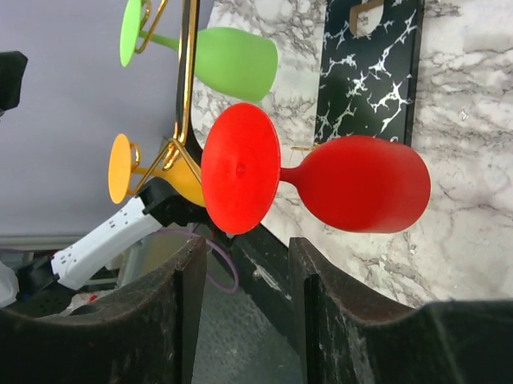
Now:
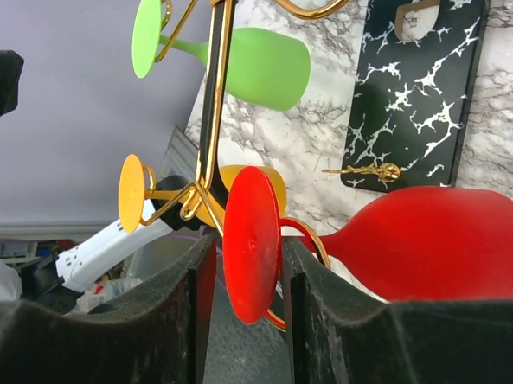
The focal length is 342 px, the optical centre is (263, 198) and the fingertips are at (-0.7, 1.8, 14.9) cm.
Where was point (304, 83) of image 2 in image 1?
[272, 74]
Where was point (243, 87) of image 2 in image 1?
[215, 77]
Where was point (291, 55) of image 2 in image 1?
[258, 48]
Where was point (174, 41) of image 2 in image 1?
[153, 35]
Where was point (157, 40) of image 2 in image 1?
[137, 32]
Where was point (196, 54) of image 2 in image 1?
[175, 48]
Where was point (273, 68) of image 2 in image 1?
[243, 59]
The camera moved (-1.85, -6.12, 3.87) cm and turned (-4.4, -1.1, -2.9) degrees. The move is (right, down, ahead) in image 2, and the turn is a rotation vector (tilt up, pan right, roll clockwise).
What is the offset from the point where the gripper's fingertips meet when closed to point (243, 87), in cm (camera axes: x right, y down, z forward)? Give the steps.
In image 1: (215, 77)
Lens distortion: small
Without the rotation = (215, 77) rotated by (4.4, 1.1, 2.9) degrees = (227, 45)
Disparity in y = 45 - 87 = -42 px
Pixels from centre = 45 - 198 = -153 px
Depth = (focal length × move down - pixels from centre × move ahead) / disparity = (342 × (-6.12) - (-153) × 3.87) / (-42) = (-2093.04 - (-592.11)) / (-42) = -1500.93 / (-42) = 35.7 cm
Right of the camera = (x - centre x) × depth / focal length = (243 - 263) × 35.7 / 342 = -2.1 cm
Down from the camera = (y - centre y) × depth / focal length = (87 - 198) × 35.7 / 342 = -11.6 cm
From the fingertips = (right, down, depth) - fingertips = (-2.1, -11.6, 35.7) - (-0.7, 1.8, 14.9) = (-1.4, -13.4, 20.8) cm
Is that point where the fingertips would close? no
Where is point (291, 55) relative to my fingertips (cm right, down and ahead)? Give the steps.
In image 1: (258, 48)
Lens distortion: small
Without the rotation = (258, 48) rotated by (4.4, 1.1, 2.9) degrees = (273, 16)
Disparity in y = 16 - 55 = -39 px
Pixels from centre = 16 - 198 = -182 px
Depth = (focal length × move down - pixels from centre × move ahead) / disparity = (342 × (-6.12) - (-182) × 3.87) / (-39) = (-2093.04 - (-704.34)) / (-39) = -1388.7 / (-39) = 35.6 cm
Right of the camera = (x - centre x) × depth / focal length = (291 - 263) × 35.6 / 342 = 2.9 cm
Down from the camera = (y - centre y) × depth / focal length = (55 - 198) × 35.6 / 342 = -14.9 cm
From the fingertips = (right, down, depth) - fingertips = (2.9, -14.9, 35.6) - (-0.7, 1.8, 14.9) = (3.6, -16.7, 20.7) cm
Is that point where the fingertips would close? no
